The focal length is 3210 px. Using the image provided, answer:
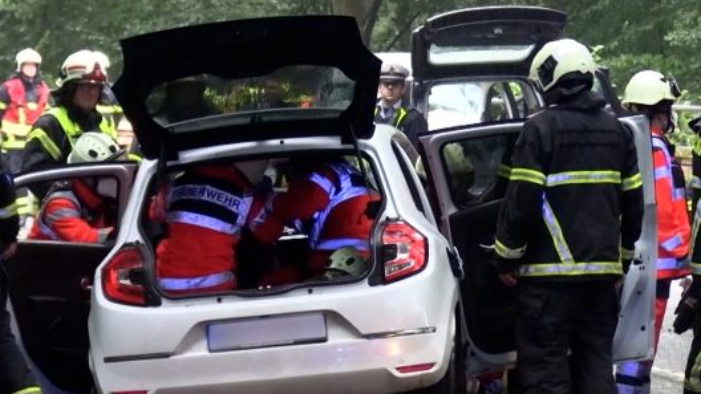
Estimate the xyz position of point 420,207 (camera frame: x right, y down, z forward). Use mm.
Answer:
(301, 46, 13846)

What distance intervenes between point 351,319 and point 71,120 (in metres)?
6.30

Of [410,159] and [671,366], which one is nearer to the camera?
[410,159]

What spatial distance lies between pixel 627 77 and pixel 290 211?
28.6m

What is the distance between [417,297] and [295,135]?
49.0 inches

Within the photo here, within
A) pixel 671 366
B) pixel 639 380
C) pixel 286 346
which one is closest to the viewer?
pixel 286 346

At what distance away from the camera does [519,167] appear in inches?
549

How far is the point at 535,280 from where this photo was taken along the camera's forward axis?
46.1ft

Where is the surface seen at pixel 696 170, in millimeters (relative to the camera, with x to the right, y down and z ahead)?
(1671, -128, 15507)

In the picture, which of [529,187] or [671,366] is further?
[671,366]

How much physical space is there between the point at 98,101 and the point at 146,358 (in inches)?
254

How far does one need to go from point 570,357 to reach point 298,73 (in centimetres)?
184

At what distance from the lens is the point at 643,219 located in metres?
14.4

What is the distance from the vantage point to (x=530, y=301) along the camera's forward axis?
1409cm

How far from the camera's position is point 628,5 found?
145 ft

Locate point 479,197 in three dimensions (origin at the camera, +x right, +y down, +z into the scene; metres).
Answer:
(0.60, 0.00, 14.87)

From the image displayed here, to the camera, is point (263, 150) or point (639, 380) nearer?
point (263, 150)

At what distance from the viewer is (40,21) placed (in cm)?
5916

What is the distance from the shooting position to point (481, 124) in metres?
14.8

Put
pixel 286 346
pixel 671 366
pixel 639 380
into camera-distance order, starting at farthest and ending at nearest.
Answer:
pixel 671 366
pixel 639 380
pixel 286 346

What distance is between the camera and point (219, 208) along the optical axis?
45.3 ft

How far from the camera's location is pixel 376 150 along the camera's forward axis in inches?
541

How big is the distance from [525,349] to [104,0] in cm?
4327
